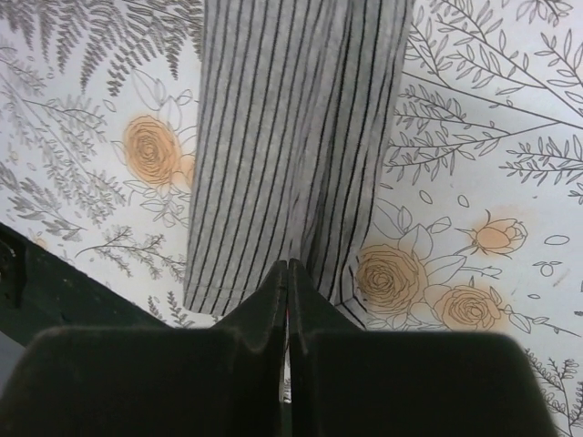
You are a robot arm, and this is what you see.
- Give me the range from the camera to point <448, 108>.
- 5.7 inches
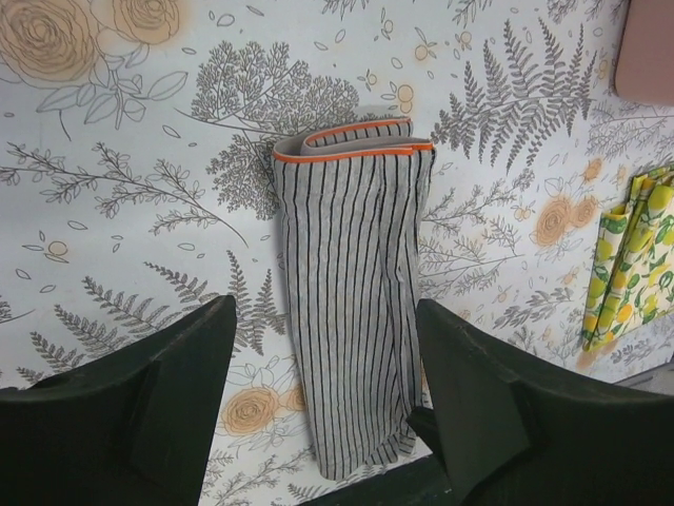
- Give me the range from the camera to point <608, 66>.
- 12.3 inches
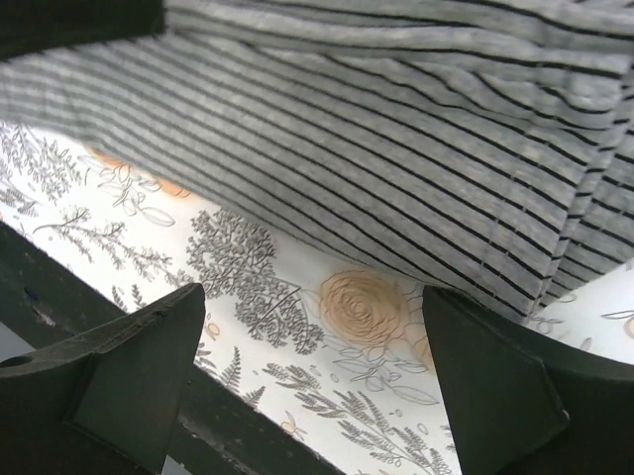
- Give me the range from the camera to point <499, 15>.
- 4.0 inches
